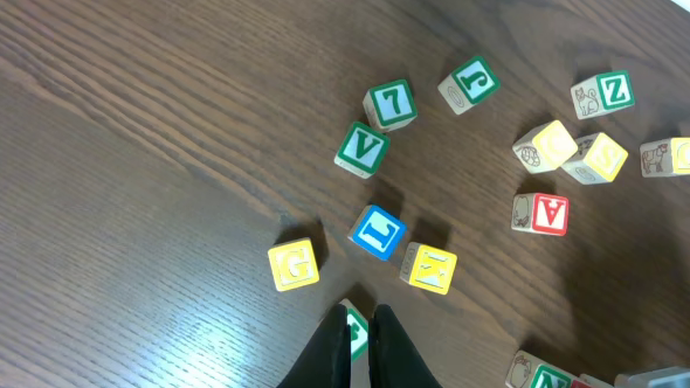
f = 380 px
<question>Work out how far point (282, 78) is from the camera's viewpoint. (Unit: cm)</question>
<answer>30.0</answer>
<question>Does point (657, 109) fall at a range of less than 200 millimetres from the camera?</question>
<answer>No.</answer>
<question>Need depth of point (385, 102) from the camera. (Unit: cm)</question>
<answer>27.6</answer>
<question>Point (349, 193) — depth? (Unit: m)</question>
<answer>0.300</answer>
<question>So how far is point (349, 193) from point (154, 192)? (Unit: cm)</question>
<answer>14.5</answer>
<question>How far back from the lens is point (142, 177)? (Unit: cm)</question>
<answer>28.5</answer>
